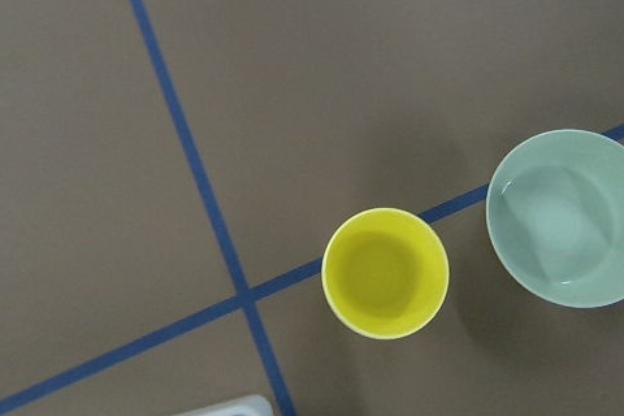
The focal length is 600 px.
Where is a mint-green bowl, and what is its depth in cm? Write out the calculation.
Pixel: (576, 217)
Opposite edges: (576, 130), (576, 306)
Apparent span = 306 - 130 = 176 px
Physical span: about 11.9 cm
Depth = focal length * physical span / apparent span = 600 * 11.9 / 176 = 40.6 cm
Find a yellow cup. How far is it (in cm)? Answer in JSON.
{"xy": [385, 260], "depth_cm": 44.6}
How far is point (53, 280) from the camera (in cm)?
45.8
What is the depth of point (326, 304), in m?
0.441
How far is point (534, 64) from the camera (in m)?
0.478
